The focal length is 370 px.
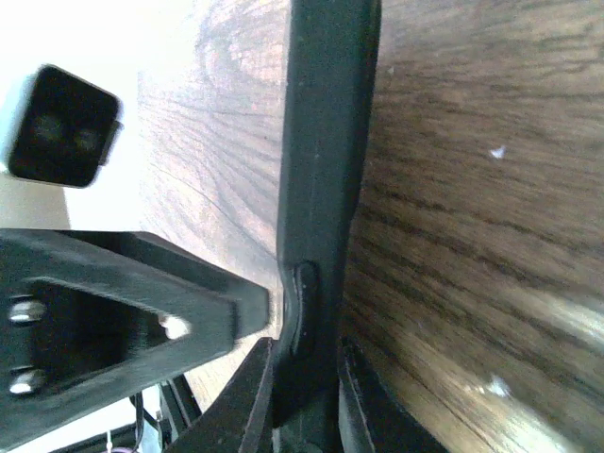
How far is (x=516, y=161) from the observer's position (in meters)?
0.082

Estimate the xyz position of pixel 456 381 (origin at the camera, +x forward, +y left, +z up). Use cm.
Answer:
(10.0, -4.3, -4.3)

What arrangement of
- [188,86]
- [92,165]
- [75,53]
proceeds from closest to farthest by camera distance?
1. [92,165]
2. [188,86]
3. [75,53]

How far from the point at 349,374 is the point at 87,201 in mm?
514

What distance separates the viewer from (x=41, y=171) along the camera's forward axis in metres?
0.137

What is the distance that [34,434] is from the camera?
0.357 feet

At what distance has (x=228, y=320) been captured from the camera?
0.115 metres

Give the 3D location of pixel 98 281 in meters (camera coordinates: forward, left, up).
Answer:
(0.114, 0.063, -0.017)

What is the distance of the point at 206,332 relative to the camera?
11.5 cm

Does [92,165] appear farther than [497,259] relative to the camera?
Yes

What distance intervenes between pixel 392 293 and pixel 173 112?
26.0 centimetres

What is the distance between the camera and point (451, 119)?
0.313 feet

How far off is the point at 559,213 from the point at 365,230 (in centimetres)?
5.9

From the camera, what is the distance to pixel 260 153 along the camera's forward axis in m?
0.183

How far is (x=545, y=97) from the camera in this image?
0.077 m

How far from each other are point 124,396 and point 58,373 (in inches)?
0.93

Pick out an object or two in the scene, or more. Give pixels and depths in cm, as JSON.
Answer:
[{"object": "phone case", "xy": [326, 142], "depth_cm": 6.8}]

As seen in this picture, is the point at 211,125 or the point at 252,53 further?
the point at 211,125
